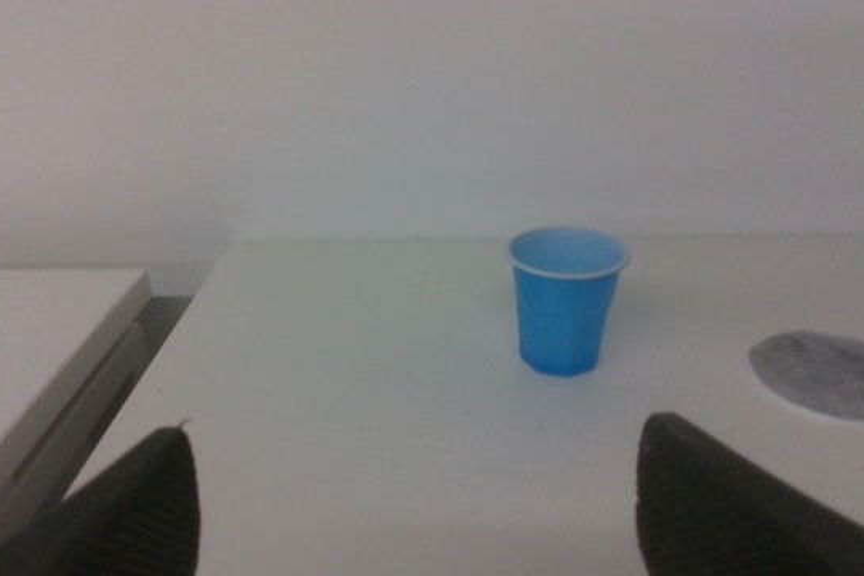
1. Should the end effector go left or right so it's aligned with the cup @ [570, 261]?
Right.
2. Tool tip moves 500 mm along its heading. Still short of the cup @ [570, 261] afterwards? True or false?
False.
